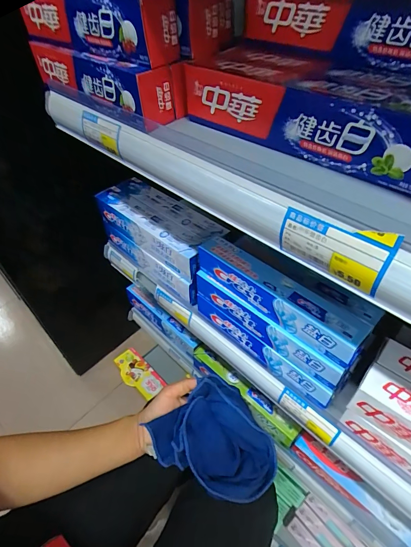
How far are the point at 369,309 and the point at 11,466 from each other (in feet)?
1.48

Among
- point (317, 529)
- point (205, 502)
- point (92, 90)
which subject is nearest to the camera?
point (92, 90)

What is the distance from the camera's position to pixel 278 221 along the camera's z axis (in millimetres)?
229

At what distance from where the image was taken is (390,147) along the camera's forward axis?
0.678ft

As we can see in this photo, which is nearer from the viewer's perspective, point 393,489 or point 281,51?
point 281,51

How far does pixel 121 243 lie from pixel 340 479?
48.0cm

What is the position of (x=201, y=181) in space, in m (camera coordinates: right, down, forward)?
(-0.003, -0.076, 0.271)

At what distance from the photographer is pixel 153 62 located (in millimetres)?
267

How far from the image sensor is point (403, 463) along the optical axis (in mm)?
311

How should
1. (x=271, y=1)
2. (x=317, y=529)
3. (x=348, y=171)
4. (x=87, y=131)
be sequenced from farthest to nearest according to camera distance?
(x=317, y=529)
(x=87, y=131)
(x=271, y=1)
(x=348, y=171)

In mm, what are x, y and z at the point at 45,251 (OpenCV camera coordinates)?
(-546, -76, 1125)

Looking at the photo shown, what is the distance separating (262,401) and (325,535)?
0.937 ft

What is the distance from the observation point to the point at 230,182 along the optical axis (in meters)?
0.25

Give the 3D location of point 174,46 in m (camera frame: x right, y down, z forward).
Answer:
(-0.027, -0.196, 0.285)

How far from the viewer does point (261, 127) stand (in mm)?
267

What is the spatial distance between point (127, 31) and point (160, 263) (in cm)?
27.8

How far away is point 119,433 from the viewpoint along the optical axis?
449 millimetres

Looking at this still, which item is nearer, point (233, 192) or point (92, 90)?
point (233, 192)

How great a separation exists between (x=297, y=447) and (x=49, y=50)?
598 mm

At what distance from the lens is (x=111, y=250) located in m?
0.58

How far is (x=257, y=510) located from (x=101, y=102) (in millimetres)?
563

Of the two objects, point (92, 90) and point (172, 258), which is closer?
point (92, 90)

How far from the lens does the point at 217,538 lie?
46.4cm
